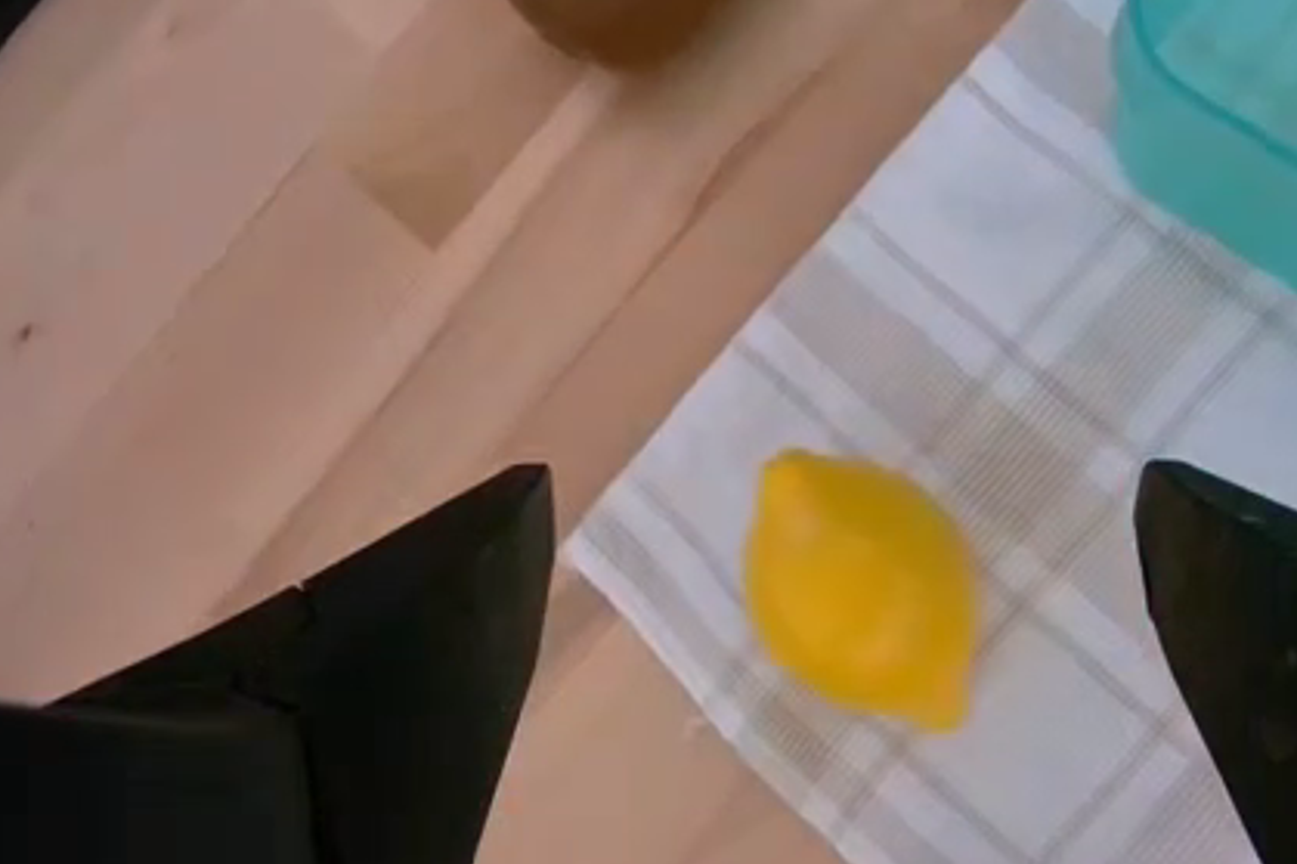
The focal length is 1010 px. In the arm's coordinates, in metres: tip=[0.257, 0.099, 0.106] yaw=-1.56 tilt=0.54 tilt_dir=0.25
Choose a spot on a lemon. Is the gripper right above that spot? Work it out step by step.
Lemon: at (862, 586)
Going straight down, the gripper lands at: (848, 519)
Error right in the picture ≈ 0.002 m
Error up in the picture ≈ -0.012 m
Picture right, in the arm's axes = (cos(yaw), sin(yaw)) = (cos(-1.56), sin(-1.56)) = (0.011, -1.000)
Picture up, in the arm's axes = (-sin(yaw), cos(yaw)) = (1.000, 0.011)
Move = error right * picture right + error up * picture up = 0.002 * (0.011, -1.000) + (-0.012) * (1.000, 0.011) = (-0.012, -0.002) m
New position = tip + move = (0.257, 0.099) + (-0.012, -0.002) = (0.245, 0.097) m
Distance to move = sqrt((-0.012)^2 + (-0.002)^2) = 0.012 m
Lined up (within 0.02 m)? 0.012 < 0.02, so yes
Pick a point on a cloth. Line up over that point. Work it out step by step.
Cloth: at (1063, 394)
Going straight down, the gripper lands at: (848, 519)
Error right in the picture ≈ 0.044 m
Error up in the picture ≈ 0.026 m
Picture right, in the arm's axes = (cos(yaw), sin(yaw)) = (cos(-1.56), sin(-1.56)) = (0.011, -1.000)
Picture up, in the arm's axes = (-sin(yaw), cos(yaw)) = (1.000, 0.011)
Move = error right * picture right + error up * picture up = 0.044 * (0.011, -1.000) + 0.026 * (1.000, 0.011) = (0.026, -0.044) m
New position = tip + move = (0.257, 0.099) + (0.026, -0.044) = (0.283, 0.055) m
Distance to move = sqrt(0.026^2 + (-0.044)^2) = 0.051 m
Lined up already (within 0.02 m)? 0.051 >= 0.02, so no
